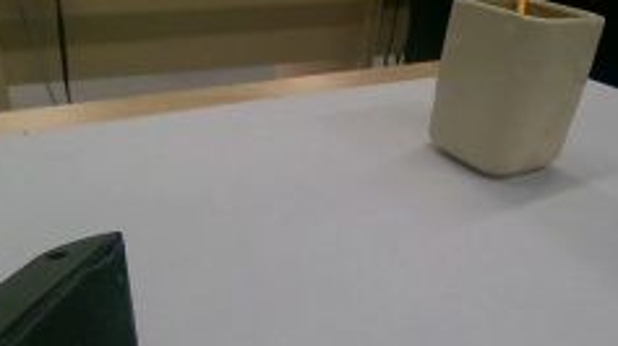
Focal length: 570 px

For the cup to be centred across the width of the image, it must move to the left.
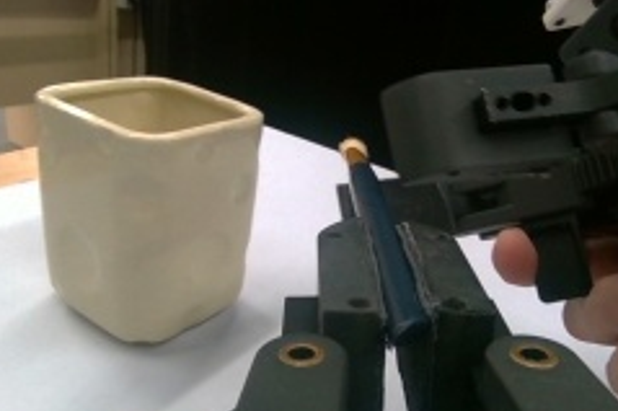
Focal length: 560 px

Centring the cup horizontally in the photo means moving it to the right.
